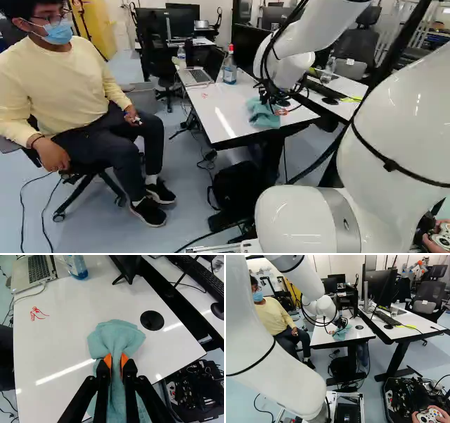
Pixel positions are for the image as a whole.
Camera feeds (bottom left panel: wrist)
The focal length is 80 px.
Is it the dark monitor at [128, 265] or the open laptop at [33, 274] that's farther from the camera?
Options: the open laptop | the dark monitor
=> the open laptop
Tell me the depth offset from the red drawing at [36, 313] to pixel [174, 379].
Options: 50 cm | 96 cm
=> 50 cm
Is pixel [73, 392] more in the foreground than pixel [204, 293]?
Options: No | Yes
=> Yes
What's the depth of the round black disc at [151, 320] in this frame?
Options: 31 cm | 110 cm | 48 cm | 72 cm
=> 31 cm
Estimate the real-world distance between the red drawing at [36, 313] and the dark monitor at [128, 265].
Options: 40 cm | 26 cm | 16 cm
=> 40 cm
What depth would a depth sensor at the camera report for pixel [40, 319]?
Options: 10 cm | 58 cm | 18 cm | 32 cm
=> 32 cm
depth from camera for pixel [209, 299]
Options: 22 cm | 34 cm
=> 34 cm
